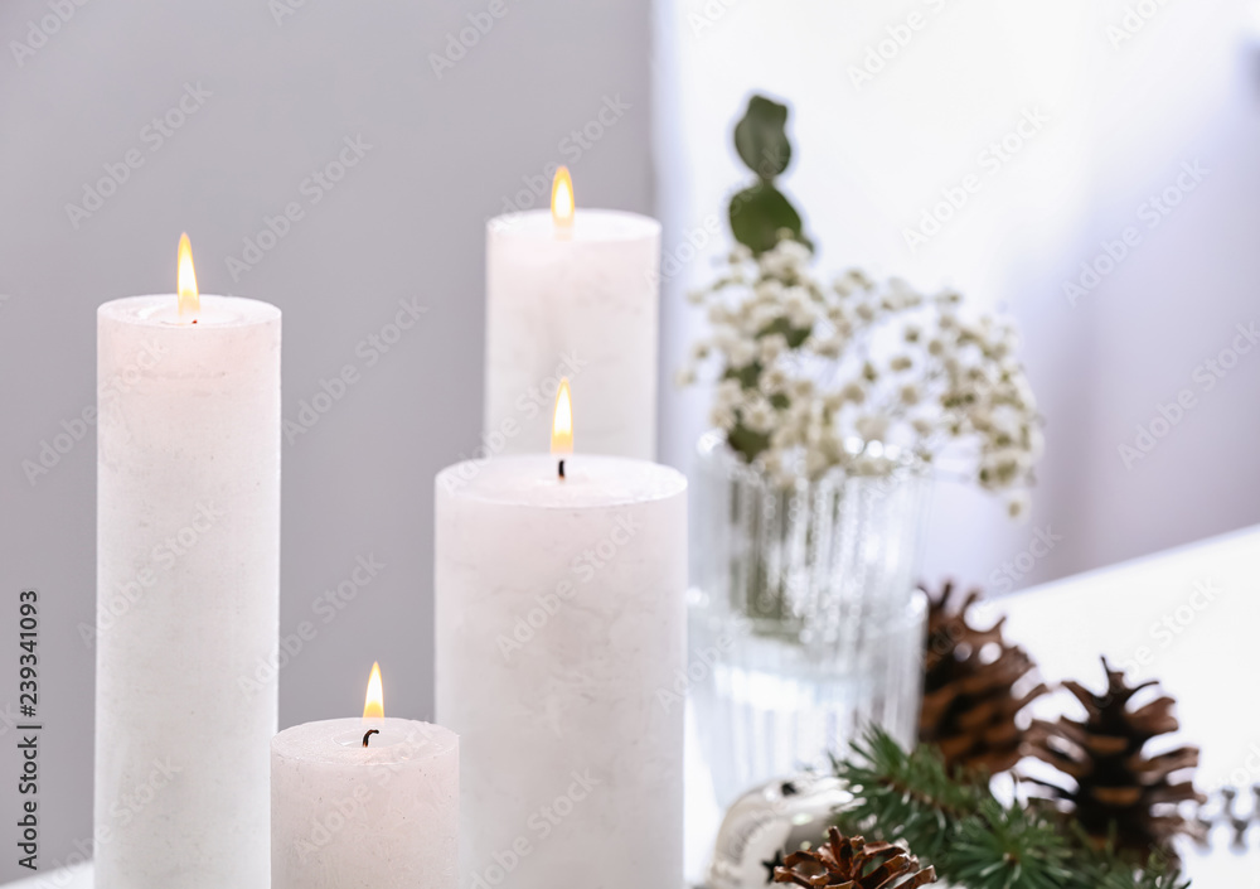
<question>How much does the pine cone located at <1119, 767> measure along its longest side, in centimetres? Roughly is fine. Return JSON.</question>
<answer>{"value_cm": 7}</answer>
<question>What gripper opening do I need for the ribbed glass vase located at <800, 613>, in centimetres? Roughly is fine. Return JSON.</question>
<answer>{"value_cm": 9}</answer>
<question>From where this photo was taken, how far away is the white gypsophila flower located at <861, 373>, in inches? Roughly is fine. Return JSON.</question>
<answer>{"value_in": 32}</answer>
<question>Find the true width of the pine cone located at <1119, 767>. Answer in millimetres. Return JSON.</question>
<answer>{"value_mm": 50}</answer>
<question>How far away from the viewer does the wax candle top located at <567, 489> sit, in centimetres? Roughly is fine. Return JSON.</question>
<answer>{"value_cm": 62}</answer>
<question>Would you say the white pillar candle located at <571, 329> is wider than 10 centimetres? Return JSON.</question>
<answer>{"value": false}</answer>
